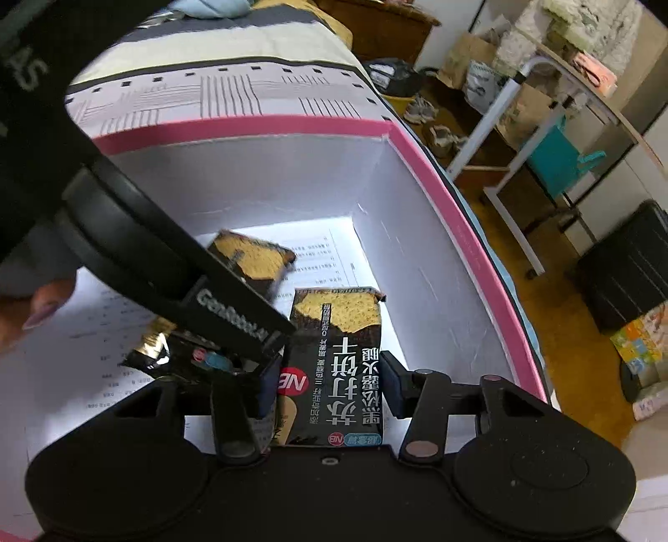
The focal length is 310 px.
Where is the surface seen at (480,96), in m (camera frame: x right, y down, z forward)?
(0.683, -0.878, 1.090)

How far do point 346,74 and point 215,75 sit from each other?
0.784 feet

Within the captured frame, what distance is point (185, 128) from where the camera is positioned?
15.8 centimetres

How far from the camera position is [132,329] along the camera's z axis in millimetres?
187

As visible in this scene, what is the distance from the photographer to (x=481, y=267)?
16.0cm

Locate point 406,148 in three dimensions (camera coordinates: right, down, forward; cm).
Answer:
(5.5, -10.1, 20.2)

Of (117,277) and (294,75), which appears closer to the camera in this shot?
(117,277)

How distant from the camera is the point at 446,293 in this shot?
0.18 meters

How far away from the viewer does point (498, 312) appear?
150 mm

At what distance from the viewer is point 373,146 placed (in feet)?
0.70

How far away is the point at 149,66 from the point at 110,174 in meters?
0.56

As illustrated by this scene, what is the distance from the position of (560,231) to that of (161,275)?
1598 mm

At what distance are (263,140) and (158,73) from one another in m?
0.41

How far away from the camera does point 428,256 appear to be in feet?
0.64

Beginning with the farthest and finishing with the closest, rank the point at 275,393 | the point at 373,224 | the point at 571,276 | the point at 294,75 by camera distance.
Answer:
the point at 571,276 → the point at 294,75 → the point at 373,224 → the point at 275,393

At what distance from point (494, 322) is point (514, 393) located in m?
0.08

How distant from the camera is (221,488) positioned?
0.04 meters

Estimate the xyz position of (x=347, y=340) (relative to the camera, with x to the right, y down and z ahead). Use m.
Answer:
(0.009, 0.024, 0.143)

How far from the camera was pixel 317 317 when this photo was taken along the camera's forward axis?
154 millimetres

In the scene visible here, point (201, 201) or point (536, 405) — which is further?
point (201, 201)

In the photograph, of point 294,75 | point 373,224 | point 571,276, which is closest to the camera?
point 373,224

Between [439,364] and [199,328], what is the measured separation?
0.16 metres

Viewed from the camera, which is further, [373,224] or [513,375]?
[373,224]
